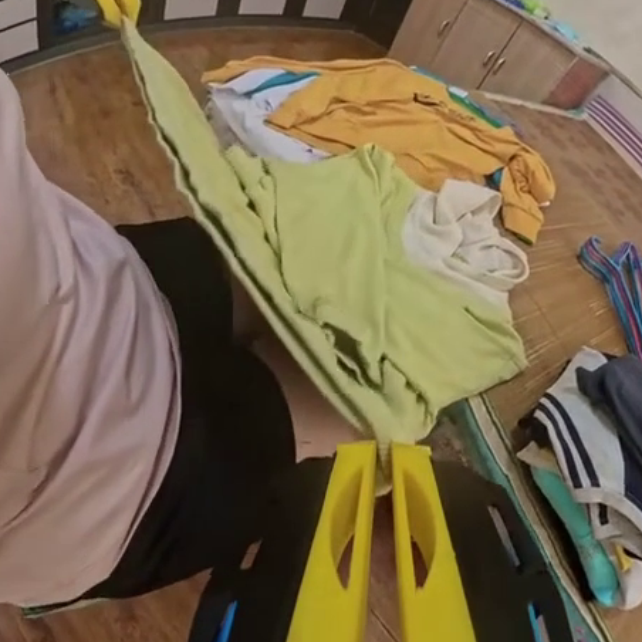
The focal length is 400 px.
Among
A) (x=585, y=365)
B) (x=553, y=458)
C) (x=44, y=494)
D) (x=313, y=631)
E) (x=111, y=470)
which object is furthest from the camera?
(x=585, y=365)

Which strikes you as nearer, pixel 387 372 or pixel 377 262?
pixel 387 372

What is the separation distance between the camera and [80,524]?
0.252 m

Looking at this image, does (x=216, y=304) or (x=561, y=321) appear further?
(x=561, y=321)

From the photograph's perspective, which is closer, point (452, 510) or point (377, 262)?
point (452, 510)

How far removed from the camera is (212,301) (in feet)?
1.581

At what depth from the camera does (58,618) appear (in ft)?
2.253

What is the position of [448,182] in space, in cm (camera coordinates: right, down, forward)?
(25.4, -30.3, 81.7)

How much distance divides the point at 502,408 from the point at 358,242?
0.368 meters

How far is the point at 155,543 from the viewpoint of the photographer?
0.311m

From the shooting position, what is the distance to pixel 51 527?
23.4 centimetres

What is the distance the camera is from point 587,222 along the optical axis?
1.142 metres

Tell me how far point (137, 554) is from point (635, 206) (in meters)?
2.108

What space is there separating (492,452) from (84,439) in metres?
0.554

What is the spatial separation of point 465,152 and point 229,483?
0.913m

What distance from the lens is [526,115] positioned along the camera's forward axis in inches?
61.71

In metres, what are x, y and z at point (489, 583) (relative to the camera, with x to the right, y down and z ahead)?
(0.032, 0.049, 0.060)

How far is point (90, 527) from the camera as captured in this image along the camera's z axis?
26.1 centimetres

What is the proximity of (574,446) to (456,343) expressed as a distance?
241 millimetres

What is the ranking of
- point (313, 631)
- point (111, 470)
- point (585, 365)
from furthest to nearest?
point (585, 365) > point (111, 470) > point (313, 631)

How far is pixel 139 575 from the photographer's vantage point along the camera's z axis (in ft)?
1.004

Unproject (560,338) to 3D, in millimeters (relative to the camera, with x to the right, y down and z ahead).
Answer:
(502, 11, 758)

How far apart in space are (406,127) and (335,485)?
101.5 centimetres
